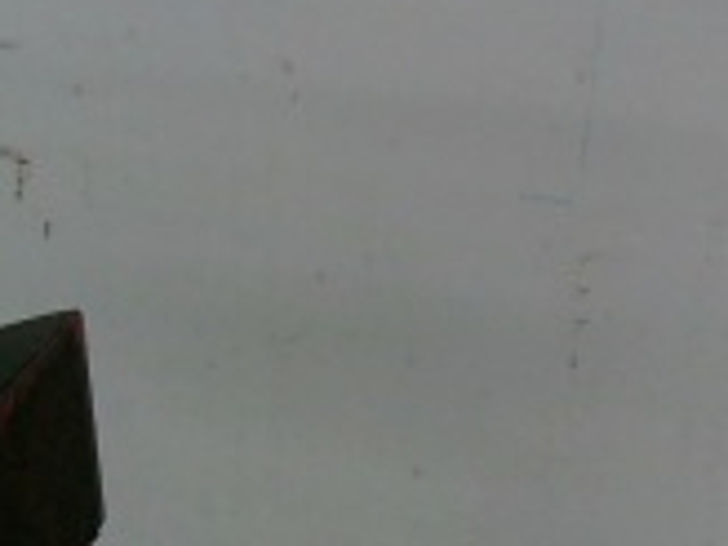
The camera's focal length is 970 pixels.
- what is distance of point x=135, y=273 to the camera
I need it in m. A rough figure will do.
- 0.24 m
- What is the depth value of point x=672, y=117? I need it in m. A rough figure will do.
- 0.21 m
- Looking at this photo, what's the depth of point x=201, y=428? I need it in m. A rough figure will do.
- 0.25 m
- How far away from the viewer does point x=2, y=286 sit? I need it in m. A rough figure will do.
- 0.25 m
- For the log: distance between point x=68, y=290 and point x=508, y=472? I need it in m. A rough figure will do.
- 0.12 m
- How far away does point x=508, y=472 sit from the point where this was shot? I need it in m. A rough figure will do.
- 0.24 m
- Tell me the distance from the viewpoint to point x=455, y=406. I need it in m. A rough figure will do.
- 0.24 m
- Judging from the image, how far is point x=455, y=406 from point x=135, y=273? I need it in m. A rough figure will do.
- 0.09 m
